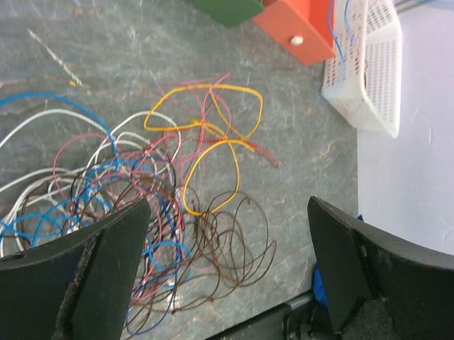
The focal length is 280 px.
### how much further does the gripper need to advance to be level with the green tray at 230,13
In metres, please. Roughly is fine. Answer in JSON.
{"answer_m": 0.33}

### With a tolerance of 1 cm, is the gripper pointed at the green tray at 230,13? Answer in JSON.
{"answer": false}

